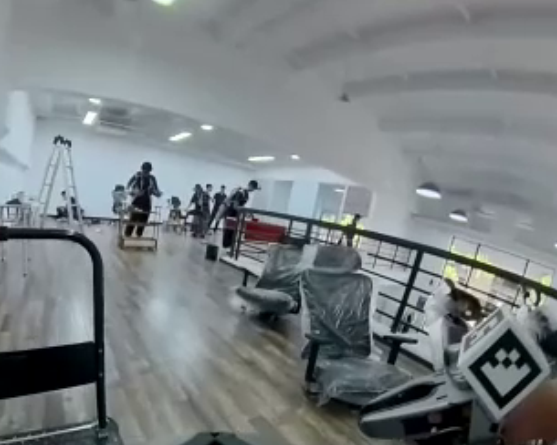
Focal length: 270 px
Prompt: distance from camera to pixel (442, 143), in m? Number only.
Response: 5.473

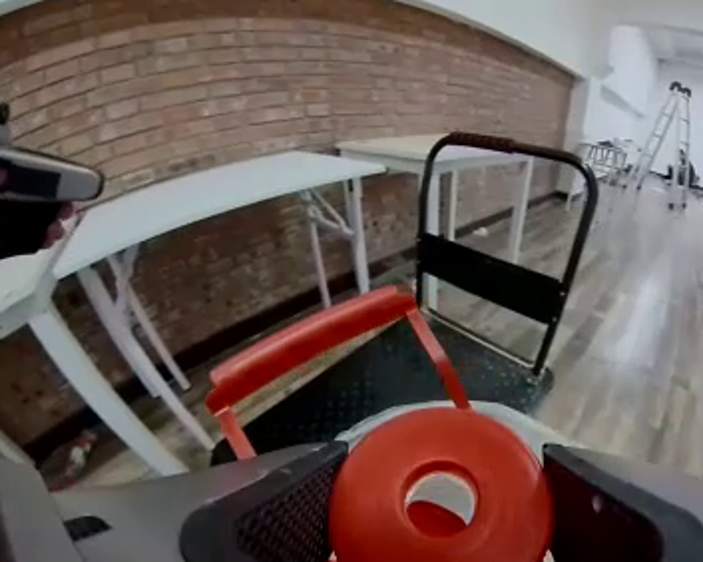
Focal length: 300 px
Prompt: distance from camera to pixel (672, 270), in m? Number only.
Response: 1.414

